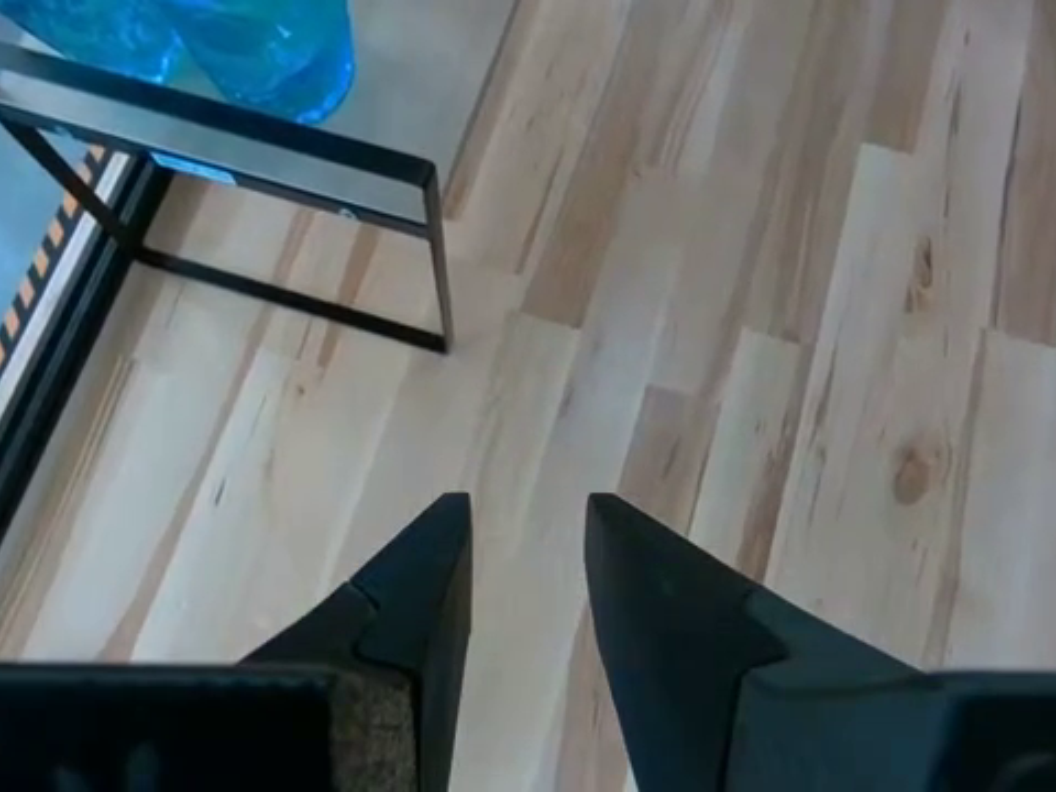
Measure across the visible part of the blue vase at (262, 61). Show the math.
True span ≈ 5.9 cm
Endpoints: (196, 61), (353, 61)
Apparent span = 353 − 196 = 157 px
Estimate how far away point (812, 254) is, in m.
0.426
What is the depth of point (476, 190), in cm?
44.3
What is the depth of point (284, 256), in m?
0.435
